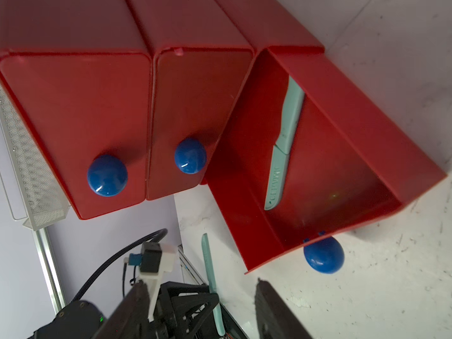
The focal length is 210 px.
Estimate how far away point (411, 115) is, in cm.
14.2
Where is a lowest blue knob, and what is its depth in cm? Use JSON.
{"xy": [108, 174], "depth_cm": 16.5}
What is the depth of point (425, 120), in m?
0.136
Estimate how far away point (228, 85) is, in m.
0.165
